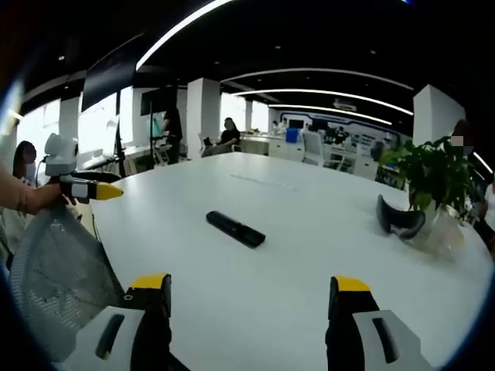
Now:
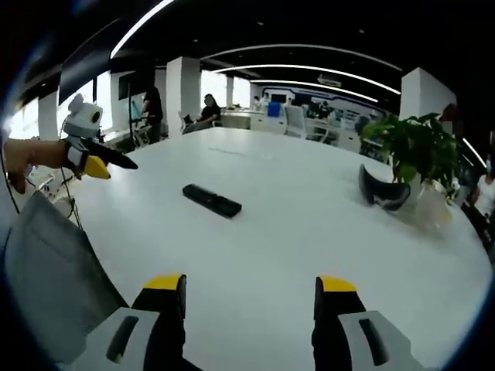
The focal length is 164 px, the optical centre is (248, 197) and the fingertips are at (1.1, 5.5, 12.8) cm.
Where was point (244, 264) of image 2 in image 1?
[267, 293]
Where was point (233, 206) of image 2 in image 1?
[257, 236]
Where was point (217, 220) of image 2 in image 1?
[241, 250]
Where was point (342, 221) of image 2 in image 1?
[360, 252]
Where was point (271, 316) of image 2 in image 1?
[290, 341]
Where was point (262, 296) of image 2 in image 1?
[283, 322]
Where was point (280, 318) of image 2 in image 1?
[298, 343]
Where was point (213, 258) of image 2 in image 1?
[237, 286]
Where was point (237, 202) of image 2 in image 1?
[260, 233]
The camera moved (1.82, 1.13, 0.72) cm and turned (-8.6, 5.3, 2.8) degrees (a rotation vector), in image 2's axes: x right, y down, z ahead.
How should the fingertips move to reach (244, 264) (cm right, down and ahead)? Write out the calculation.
Same point in image 1: (267, 293)
Lens distortion: too large to triangulate
Estimated depth ≈ 21.0 cm
Right of the camera ≈ -0.5 cm
Down from the camera ≈ 9.2 cm
From the fingertips = (right, down, depth) − fingertips = (-0.5, 9.2, 21.0) − (1.1, 5.5, 12.8) = (-1.6, 3.7, 8.2) cm
Between the fingers? no
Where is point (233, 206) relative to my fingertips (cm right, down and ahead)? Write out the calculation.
Same point in image 1: (257, 236)
Lens distortion: small
With the camera's turn undone = (257, 236) rotated by (8.6, -5.3, -2.8) degrees = (243, 211)
Shift in x = 243 − 233 = 10 px
Pixels from centre = 243 − 248 = -5 px
Depth = (focal length × move right − pixels from centre × move ahead) ÷ shift = (164 × 1.82 − (-5) × 0.72) ÷ 10 = (298.48 − (-3.6)) ÷ 10 = 302.08 ÷ 10 = 30.2 cm
Right of the camera = (x − centre x) × depth ÷ focal length = (233 − 248) × 30.2 ÷ 164 = -2.8 cm
Down from the camera = (y − centre y) × depth ÷ focal length = (206 − 197) × 30.2 ÷ 164 = 1.7 cm
From the fingertips = (right, down, depth) − fingertips = (-2.8, 1.7, 30.2) − (1.1, 5.5, 12.8) = (-3.9, -3.8, 17.4) cm
Between the fingers? no
